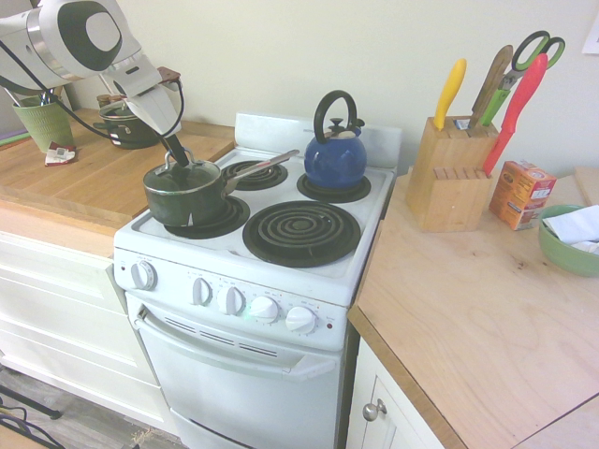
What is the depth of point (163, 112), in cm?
59.6
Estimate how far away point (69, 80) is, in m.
0.529
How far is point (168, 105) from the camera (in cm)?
59.7
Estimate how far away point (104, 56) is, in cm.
50.6
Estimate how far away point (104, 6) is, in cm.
51.2
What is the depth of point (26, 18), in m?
0.471
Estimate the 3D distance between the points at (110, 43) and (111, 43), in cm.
0.2
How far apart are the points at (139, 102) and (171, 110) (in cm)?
4.9
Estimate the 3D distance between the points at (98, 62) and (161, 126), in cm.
12.7
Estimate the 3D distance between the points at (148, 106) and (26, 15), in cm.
17.8
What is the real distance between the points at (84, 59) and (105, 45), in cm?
3.7
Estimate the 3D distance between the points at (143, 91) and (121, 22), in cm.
10.5
